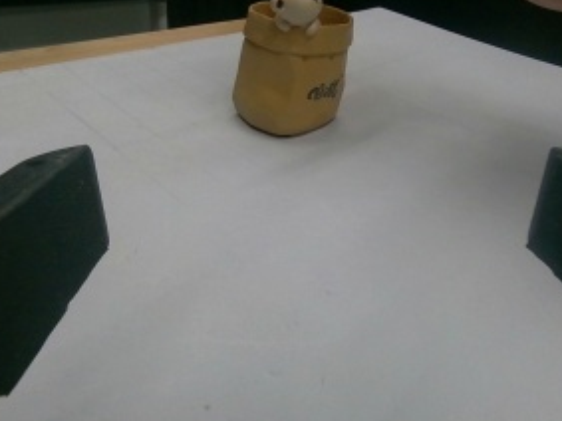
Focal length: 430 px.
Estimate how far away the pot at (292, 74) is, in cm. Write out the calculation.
Actual size: about 7.3 cm
Edges: (280, 136), (298, 28)
Apparent size = sqrt((298 - 280)^2 + (136 - 28)^2) = 109 px
Distance = focal length * actual size / apparent size = 430 * 7.3 / 109 = 28.8 cm
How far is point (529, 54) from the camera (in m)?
0.64
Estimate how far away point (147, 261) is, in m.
0.20
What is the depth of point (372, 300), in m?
0.20
